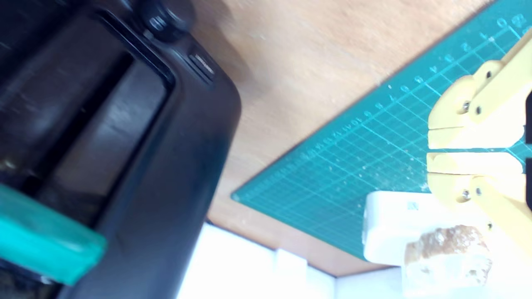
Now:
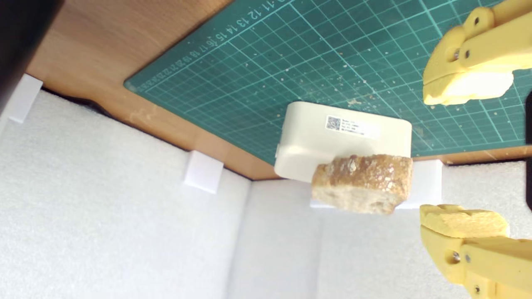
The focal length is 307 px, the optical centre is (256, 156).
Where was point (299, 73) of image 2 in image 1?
[375, 169]
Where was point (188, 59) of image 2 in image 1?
[285, 170]
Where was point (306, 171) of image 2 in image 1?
[397, 251]
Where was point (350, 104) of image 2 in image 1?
[422, 188]
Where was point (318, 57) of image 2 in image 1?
[388, 155]
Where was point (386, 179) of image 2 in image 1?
[472, 243]
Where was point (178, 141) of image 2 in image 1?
[266, 241]
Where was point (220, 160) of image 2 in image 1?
[303, 257]
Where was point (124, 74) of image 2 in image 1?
[232, 188]
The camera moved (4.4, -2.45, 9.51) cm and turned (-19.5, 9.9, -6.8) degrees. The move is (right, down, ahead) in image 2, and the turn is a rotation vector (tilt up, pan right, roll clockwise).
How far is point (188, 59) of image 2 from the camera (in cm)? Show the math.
Match in image 1: (285, 170)
Lens distortion: small
Without the rotation = (285, 170) rotated by (19.5, -9.9, 6.8) degrees = (236, 63)
Parallax in x = 236 - 188 = 48 px
Pixels from centre = 236 - 256 = -20 px
Depth = (focal length * move right - pixels from centre * move ahead) / parallax = (307 * 4.4 - (-20) * 9.51) / 48 = (1350.8 - (-190.2)) / 48 = 1541 / 48 = 32.1 cm
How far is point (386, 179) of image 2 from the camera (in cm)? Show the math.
Match in image 1: (472, 243)
Lens distortion: small
Without the rotation = (472, 243) rotated by (19.5, -9.9, 6.8) degrees = (389, 152)
Parallax in y = 152 - 179 = -27 px
Pixels from centre = 152 - 156 = -4 px
Depth = (focal length * move down - pixels from centre * move ahead) / parallax = (307 * (-2.45) - (-4) * 9.51) / (-27) = (-752.15 - (-38.04)) / (-27) = -714.11 / (-27) = 26.4 cm
